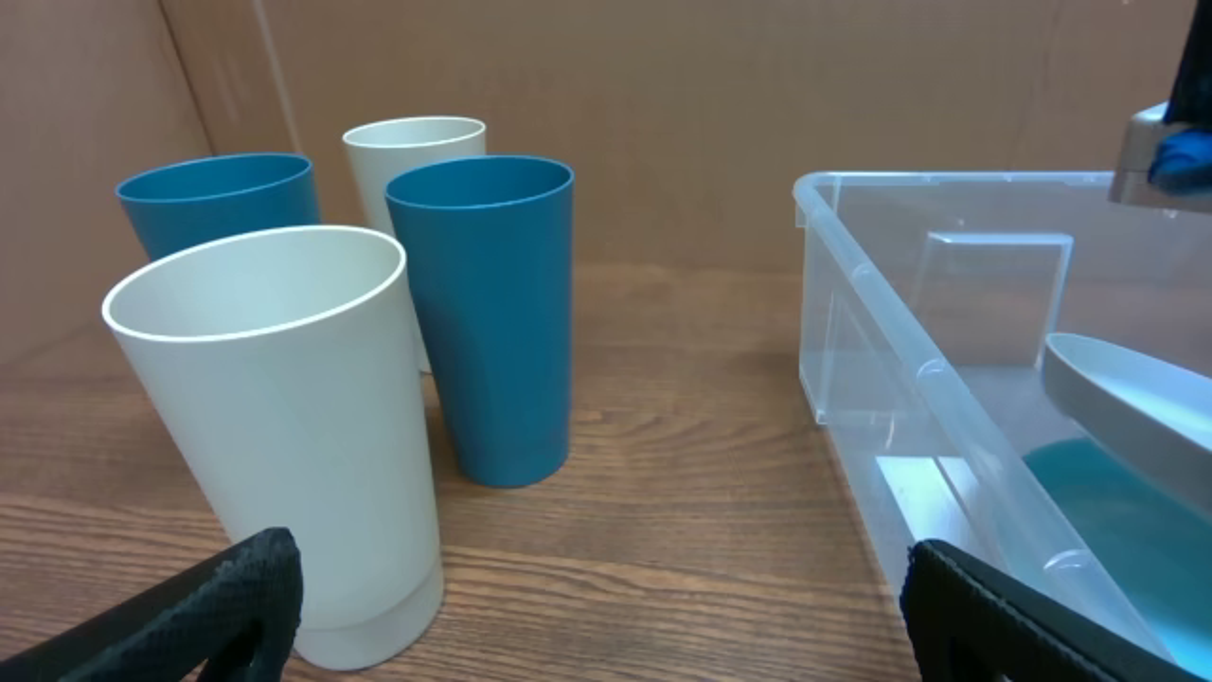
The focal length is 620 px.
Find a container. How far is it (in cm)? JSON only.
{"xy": [966, 262], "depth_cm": 38.9}
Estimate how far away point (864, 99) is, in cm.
51.7
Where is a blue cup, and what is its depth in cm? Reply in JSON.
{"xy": [481, 207], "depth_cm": 25.5}
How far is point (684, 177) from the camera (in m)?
0.575
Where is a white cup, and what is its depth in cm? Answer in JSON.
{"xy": [305, 381], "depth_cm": 18.1}
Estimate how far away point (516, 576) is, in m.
0.295
